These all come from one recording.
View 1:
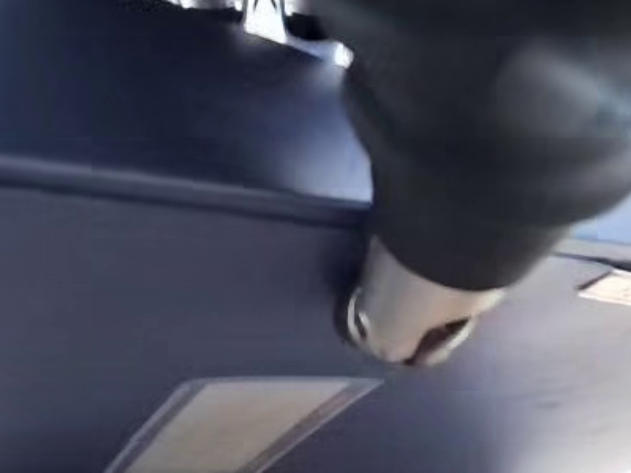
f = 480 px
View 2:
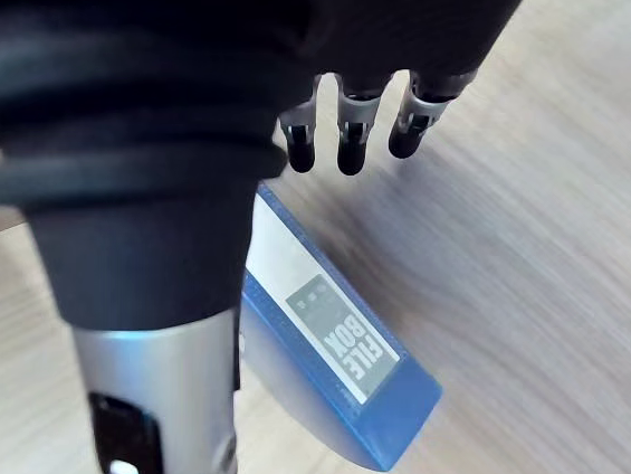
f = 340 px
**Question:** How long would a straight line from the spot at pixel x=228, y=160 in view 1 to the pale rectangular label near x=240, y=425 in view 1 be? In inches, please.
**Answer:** 3.3

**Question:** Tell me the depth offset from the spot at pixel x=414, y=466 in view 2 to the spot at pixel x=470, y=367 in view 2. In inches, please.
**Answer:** -3.9

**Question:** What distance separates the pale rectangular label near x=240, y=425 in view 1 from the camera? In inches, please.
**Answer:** 5.1

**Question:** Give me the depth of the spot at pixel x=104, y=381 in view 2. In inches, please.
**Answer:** 2.4

